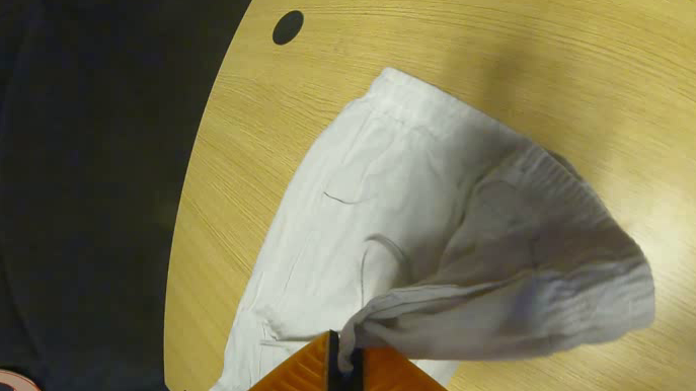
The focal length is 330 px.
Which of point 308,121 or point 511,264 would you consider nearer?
point 511,264

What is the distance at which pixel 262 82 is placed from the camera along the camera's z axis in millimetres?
380

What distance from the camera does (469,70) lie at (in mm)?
224

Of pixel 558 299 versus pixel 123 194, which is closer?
pixel 558 299

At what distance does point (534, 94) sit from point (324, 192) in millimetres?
198

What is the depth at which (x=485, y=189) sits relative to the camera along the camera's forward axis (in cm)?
20.1

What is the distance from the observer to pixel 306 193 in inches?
11.91

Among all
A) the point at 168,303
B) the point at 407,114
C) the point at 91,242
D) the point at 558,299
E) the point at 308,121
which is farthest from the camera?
the point at 168,303

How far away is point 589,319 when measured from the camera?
0.142m

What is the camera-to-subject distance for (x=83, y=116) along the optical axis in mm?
324

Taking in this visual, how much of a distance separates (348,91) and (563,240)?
0.764 feet

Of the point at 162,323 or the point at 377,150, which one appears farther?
the point at 162,323

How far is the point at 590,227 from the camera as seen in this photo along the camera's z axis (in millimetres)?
157

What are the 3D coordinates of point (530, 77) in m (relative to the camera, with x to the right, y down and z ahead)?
(0.133, -0.097, 0.195)

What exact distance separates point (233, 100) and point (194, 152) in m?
0.132

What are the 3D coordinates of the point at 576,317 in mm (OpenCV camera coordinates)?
(137, 82, 145)

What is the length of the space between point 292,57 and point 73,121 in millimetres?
317

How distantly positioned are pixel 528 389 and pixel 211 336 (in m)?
0.454

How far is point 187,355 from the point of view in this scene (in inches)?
20.23

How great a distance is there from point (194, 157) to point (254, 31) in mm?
245

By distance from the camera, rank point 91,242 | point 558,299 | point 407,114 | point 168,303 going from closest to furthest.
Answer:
point 558,299
point 407,114
point 91,242
point 168,303

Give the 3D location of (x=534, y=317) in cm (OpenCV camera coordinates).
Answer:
(10.7, 7.8, 15.1)

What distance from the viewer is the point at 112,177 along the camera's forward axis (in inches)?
15.99
